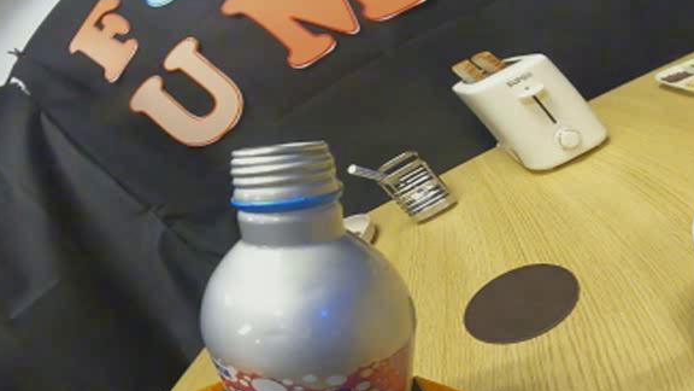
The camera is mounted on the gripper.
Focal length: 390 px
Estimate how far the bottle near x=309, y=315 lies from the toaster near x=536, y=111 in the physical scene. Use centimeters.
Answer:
46.7 centimeters or so.
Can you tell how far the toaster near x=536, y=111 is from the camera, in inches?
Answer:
Roughly 17.8 inches.
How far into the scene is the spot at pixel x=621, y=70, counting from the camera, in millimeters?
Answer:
Its depth is about 669 millimeters.
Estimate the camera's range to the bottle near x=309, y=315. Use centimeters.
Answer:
Depth: 9.1 centimeters.
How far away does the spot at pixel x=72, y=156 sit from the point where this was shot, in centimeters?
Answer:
Somewhere near 109.5 centimeters.
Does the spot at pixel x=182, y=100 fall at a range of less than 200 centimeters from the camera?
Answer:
Yes.
